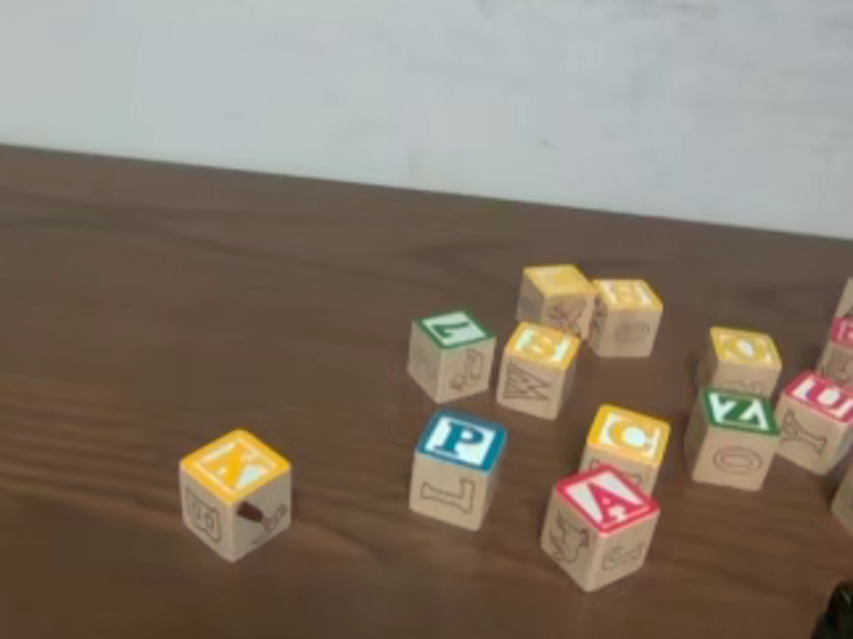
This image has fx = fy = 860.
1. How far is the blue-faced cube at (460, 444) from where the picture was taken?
Around 33.0cm.
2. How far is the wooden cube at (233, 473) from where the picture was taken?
Around 30.6cm.
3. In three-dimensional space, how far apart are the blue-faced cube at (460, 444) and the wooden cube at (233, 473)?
Around 8.6cm.
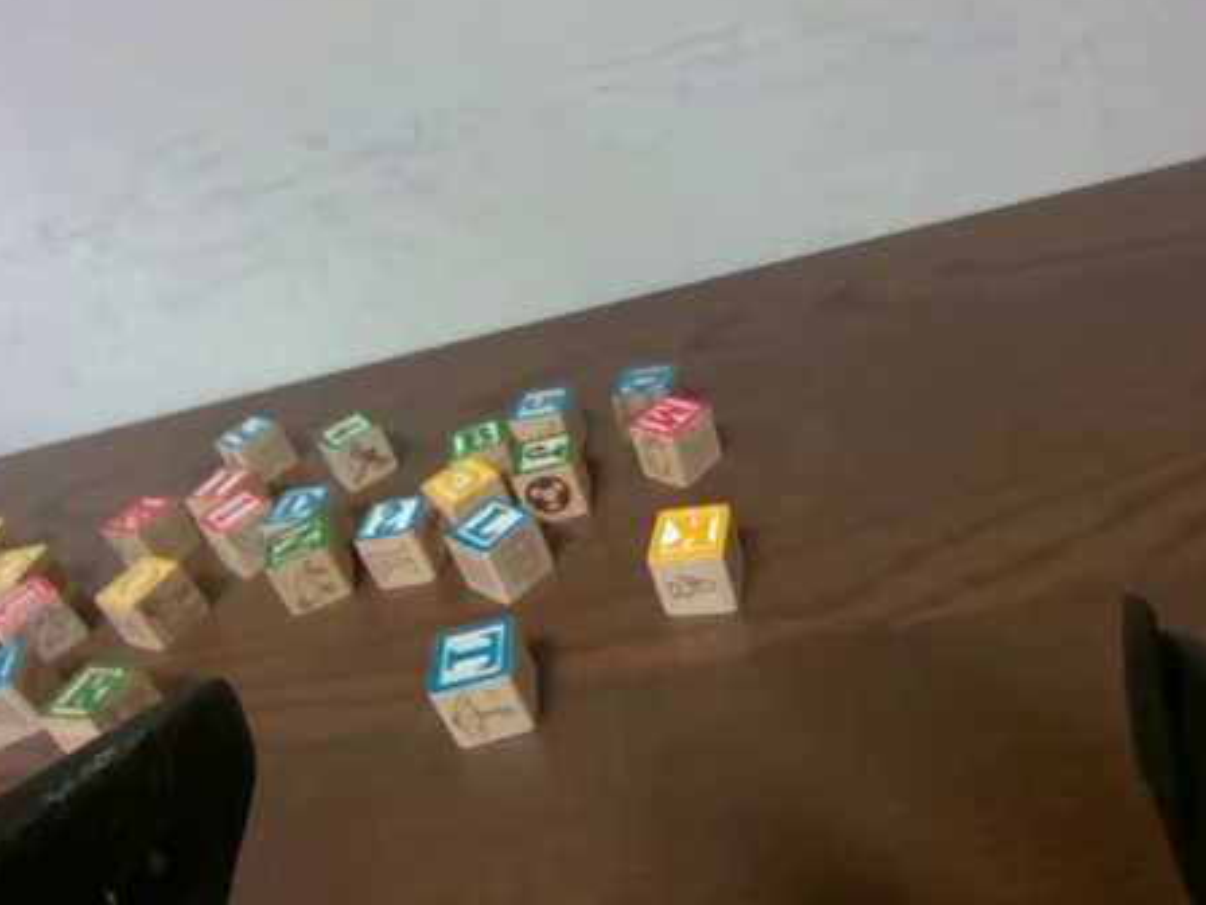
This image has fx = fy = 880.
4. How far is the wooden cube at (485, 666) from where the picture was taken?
Around 30.7cm.
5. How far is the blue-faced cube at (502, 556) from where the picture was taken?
Around 36.9cm.
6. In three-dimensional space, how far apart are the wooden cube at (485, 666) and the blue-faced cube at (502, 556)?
Around 6.8cm.
